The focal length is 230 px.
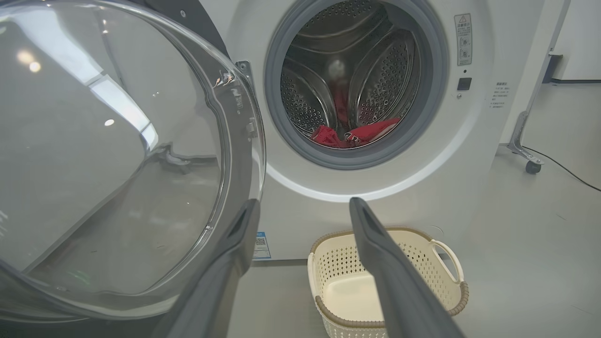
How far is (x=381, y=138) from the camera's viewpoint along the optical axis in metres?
0.479

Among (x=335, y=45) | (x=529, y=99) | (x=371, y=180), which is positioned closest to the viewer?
(x=371, y=180)

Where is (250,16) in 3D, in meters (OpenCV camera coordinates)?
(-0.076, -0.228, 0.353)

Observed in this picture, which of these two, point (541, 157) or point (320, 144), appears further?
point (541, 157)

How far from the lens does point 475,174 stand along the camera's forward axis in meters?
0.458

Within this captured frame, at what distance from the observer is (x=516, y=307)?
47.2cm

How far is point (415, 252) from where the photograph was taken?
0.513 meters

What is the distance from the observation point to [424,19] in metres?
0.342

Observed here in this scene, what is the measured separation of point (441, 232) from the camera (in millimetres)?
536

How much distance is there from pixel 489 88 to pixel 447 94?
62mm

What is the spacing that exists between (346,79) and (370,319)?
628 millimetres

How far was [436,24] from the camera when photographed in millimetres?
345

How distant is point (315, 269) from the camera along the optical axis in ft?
1.564

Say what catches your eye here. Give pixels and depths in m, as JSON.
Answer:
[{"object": "clothes", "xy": [357, 135], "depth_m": 0.522}]

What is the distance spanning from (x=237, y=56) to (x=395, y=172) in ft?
1.218

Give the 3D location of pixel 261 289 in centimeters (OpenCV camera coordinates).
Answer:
(-9.1, 30.2, 55.5)

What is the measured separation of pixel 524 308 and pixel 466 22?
0.586 metres
